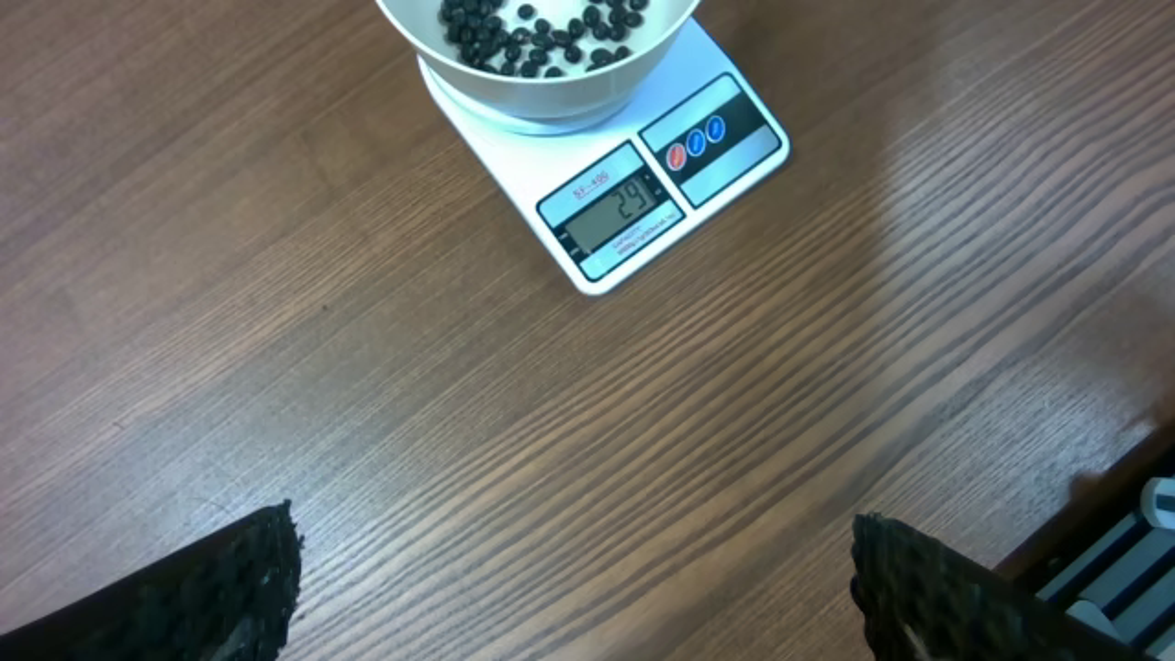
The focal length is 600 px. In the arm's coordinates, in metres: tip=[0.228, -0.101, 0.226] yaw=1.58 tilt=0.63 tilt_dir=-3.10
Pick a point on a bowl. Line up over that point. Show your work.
Bowl: at (540, 100)
Spot straight below the gripper: (596, 469)
Error right in the image ≈ -0.026 m
Error up in the image ≈ 0.168 m
Image right, in the arm's axes = (cos(yaw), sin(yaw)) = (cos(1.58), sin(1.58)) = (-0.009, 1.000)
Image up, in the arm's axes = (-sin(yaw), cos(yaw)) = (-1.000, -0.009)
Move = error right * image right + error up * image up = -0.026 * (-0.009, 1.000) + 0.168 * (-1.000, -0.009) = (-0.168, -0.028) m
Target = tip + move = (0.228, -0.101) + (-0.168, -0.028) = (0.060, -0.129) m
Length of the move = sqrt((-0.168)^2 + (-0.028)^2) = 0.170 m
Already lined up (within 0.02 m)? 0.170 >= 0.02, so no
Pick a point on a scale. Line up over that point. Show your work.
Scale: at (617, 177)
Spot straight below the gripper: (596, 469)
Error right in the image ≈ 0.010 m
Error up in the image ≈ 0.160 m
Image right, in the arm's axes = (cos(yaw), sin(yaw)) = (cos(1.58), sin(1.58)) = (-0.009, 1.000)
Image up, in the arm's axes = (-sin(yaw), cos(yaw)) = (-1.000, -0.009)
Move = error right * image right + error up * image up = 0.010 * (-0.009, 1.000) + 0.160 * (-1.000, -0.009) = (-0.160, 0.009) m
Target = tip + move = (0.228, -0.101) + (-0.160, 0.009) = (0.068, -0.092) m
Length of the move = sqrt((-0.160)^2 + 0.009^2) = 0.160 m
Already lined up (within 0.02 m)? 0.160 >= 0.02, so no
